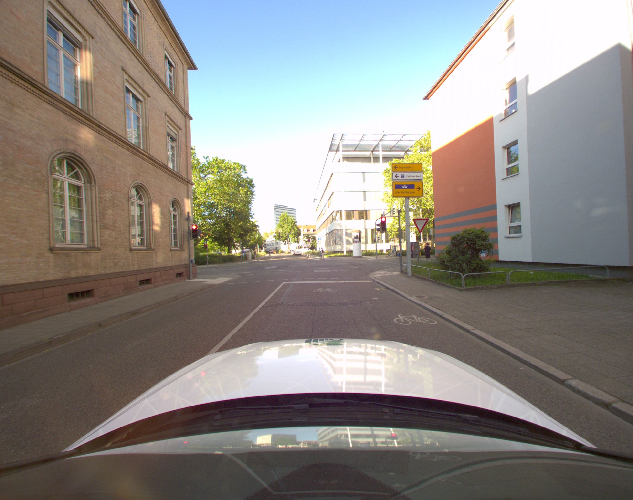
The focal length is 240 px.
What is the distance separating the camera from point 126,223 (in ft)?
30.2

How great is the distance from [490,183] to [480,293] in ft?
26.2

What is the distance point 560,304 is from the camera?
5262 millimetres

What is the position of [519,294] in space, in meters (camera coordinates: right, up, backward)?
(5.51, -1.25, -6.58)

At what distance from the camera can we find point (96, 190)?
310 inches

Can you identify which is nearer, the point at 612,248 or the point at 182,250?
the point at 612,248

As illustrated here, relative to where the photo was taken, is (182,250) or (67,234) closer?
(67,234)

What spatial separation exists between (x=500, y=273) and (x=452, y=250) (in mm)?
1858

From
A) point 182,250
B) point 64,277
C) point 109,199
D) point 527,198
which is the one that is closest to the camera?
point 64,277

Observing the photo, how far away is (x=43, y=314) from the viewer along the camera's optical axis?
5947 mm

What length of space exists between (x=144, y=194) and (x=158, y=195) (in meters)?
0.94

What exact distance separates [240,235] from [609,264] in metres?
45.9

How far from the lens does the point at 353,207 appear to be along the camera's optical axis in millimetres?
47414

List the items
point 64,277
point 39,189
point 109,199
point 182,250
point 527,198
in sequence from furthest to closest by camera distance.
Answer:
point 182,250, point 527,198, point 109,199, point 64,277, point 39,189

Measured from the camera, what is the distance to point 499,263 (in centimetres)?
1202

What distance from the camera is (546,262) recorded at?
31.9 feet

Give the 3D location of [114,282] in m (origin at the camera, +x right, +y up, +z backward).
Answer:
(-7.31, -1.19, -8.37)

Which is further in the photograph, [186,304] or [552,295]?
[186,304]

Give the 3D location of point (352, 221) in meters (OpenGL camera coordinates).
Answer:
(6.20, 5.37, -47.38)

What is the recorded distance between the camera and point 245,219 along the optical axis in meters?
36.6

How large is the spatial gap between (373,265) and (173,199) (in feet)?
48.1

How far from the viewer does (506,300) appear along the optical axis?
19.5 ft

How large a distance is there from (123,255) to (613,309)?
552 inches
